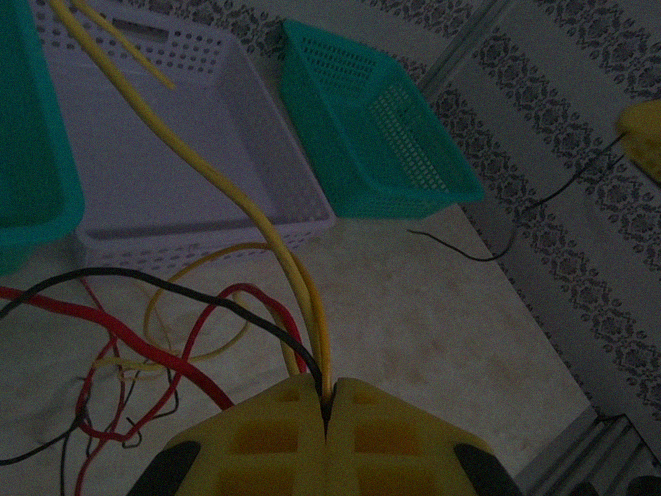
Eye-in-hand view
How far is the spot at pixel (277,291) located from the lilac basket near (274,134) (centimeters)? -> about 19.9 cm
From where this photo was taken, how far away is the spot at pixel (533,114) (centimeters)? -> about 75.0 cm
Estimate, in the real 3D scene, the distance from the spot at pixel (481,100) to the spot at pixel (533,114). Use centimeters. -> about 11.3 cm
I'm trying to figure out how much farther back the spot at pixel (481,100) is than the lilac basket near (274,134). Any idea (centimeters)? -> about 31.4 cm
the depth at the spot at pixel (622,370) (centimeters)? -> about 67.6 cm
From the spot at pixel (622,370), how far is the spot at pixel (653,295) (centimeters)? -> about 13.9 cm
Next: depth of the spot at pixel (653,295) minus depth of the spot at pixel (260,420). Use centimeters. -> about 56.4 cm
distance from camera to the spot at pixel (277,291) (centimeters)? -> about 46.2 cm
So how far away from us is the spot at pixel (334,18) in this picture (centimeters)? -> about 66.7 cm
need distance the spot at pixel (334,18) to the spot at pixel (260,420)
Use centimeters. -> about 72.7 cm
